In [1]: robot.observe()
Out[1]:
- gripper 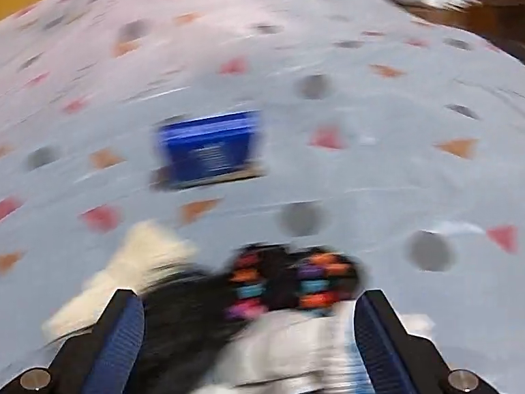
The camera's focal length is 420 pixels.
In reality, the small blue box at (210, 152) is 71 millimetres wide.
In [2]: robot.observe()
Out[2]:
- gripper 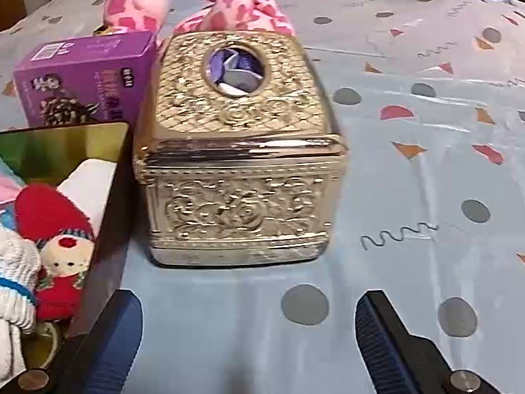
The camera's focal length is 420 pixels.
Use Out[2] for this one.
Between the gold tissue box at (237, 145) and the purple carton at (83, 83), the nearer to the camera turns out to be the gold tissue box.
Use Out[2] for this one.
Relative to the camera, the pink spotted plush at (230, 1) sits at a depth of 331 millimetres.
